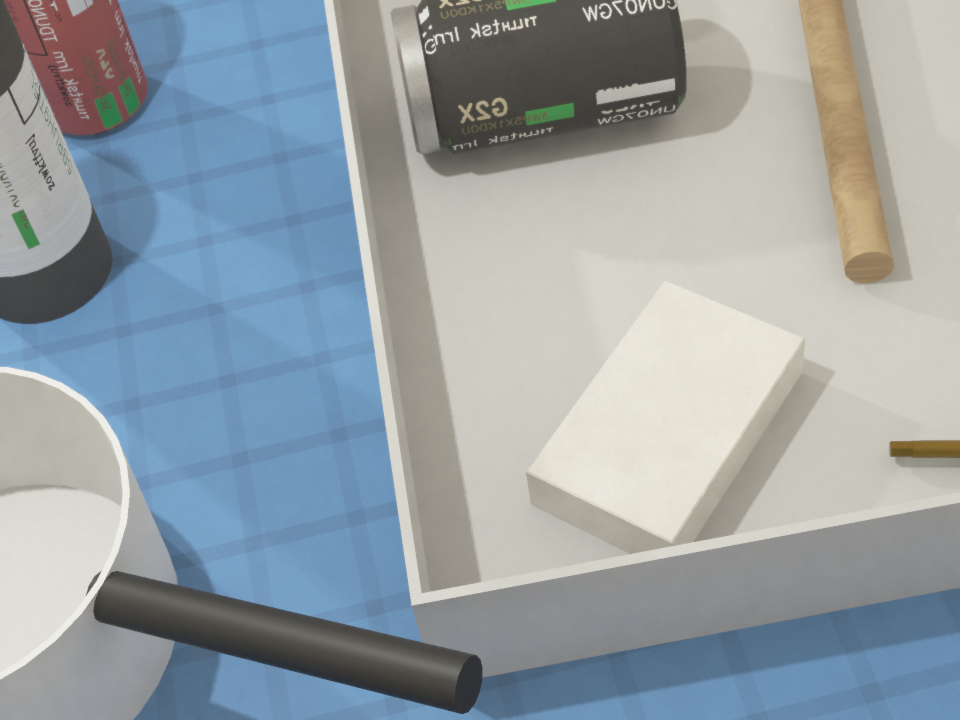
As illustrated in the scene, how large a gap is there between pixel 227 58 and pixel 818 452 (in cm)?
44.6

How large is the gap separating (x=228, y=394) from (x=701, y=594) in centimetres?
27.7

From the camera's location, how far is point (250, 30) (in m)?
1.006

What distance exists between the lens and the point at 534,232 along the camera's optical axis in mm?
877

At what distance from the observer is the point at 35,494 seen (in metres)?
0.806

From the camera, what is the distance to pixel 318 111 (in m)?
0.956

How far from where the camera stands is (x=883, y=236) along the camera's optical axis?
821mm

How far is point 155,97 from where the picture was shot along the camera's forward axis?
38.50 inches

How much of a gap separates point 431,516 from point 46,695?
0.199 metres

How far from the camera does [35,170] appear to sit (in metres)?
0.807

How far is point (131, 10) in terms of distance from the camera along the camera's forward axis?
1.029 metres

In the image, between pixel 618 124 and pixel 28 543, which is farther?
pixel 618 124

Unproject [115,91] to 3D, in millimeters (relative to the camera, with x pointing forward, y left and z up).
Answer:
(941, 211, 155)

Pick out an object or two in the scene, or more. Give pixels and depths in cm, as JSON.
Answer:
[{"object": "box", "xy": [666, 422], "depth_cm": 75.9}]

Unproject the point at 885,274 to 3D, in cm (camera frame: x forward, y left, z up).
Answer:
(82.6, -20.6, 4.3)

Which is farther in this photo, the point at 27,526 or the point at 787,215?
the point at 787,215

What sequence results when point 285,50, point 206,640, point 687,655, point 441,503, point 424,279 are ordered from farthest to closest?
point 285,50 → point 424,279 → point 441,503 → point 687,655 → point 206,640

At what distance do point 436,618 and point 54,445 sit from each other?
22.1cm
